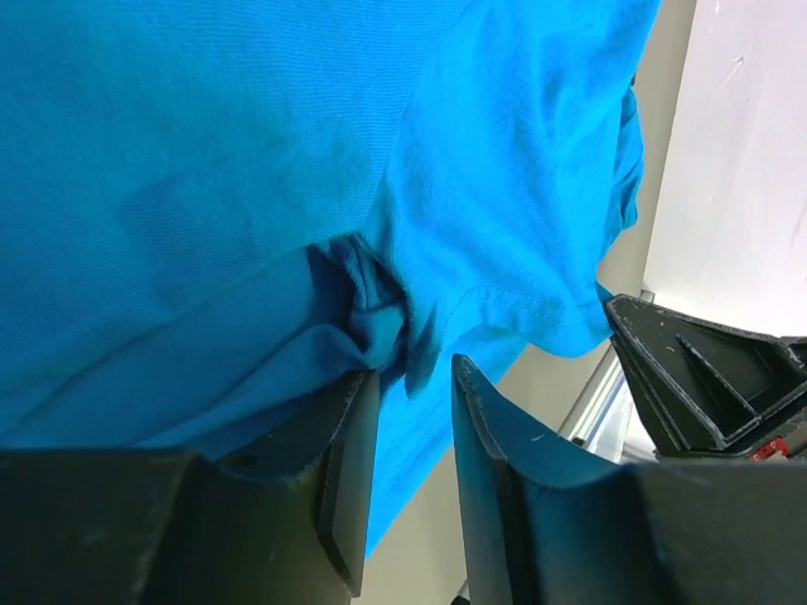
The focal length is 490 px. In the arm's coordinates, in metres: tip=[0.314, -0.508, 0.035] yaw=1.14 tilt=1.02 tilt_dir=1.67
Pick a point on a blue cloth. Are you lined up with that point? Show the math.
Blue cloth: at (265, 198)
Where the gripper would land if lowered vertically: (409, 365)
Gap right in the image ≈ -0.044 m
Gap up in the image ≈ 0.059 m
Image right, in the arm's axes = (cos(yaw), sin(yaw)) = (cos(1.14), sin(1.14)) = (0.418, 0.909)
Image up, in the arm's axes = (-sin(yaw), cos(yaw)) = (-0.909, 0.418)
Move = gap right × image right + gap up × image up = -0.044 × (0.418, 0.909) + 0.059 × (-0.909, 0.418) = (-0.072, -0.015) m
New position = tip + move = (0.314, -0.508) + (-0.072, -0.015) = (0.242, -0.523) m
Length of the move = √((-0.072)² + (-0.015)²) = 0.074 m
Lined up (within 0.02 m)? 0.074 ≥ 0.02, so no
